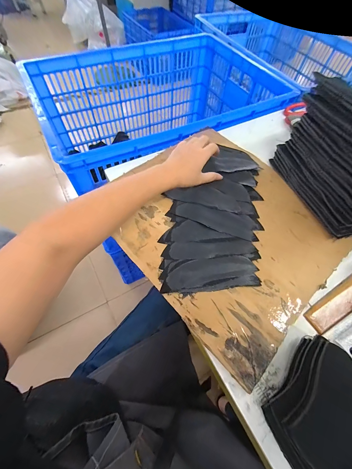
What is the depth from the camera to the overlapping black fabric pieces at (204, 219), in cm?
37.9
